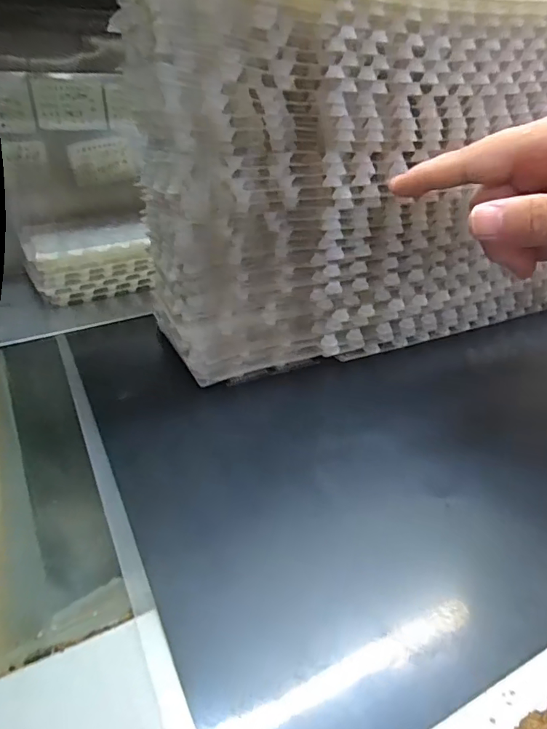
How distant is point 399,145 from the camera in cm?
27.0

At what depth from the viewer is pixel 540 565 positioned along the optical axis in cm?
17.3

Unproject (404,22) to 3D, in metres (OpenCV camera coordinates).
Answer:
(0.068, -0.176, 0.249)

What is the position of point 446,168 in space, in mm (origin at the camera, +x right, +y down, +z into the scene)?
(86, -98, 241)

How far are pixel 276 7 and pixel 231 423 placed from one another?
198mm

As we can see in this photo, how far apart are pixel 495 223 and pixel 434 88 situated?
0.10 m

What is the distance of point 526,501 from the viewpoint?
20.0cm

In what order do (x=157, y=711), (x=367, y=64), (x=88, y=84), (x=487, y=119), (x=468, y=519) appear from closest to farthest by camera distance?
(x=157, y=711), (x=468, y=519), (x=367, y=64), (x=487, y=119), (x=88, y=84)

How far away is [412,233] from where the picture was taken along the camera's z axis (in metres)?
0.30

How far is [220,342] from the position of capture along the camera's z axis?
28.2 centimetres

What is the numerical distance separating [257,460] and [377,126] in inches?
7.27

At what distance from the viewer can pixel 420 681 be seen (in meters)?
0.14

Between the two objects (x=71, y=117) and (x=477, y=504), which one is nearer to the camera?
(x=477, y=504)

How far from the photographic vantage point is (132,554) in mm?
179

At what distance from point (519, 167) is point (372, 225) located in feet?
0.26

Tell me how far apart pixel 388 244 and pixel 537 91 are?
0.14 meters

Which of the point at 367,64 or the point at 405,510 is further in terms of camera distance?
the point at 367,64

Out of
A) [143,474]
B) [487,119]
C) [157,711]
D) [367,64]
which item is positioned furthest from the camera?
[487,119]

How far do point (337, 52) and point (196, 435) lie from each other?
200mm

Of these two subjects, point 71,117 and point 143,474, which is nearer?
point 143,474

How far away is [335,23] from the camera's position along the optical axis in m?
0.23

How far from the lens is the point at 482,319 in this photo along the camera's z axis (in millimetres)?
360

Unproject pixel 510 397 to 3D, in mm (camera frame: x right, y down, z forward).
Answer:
(135, 19, 276)
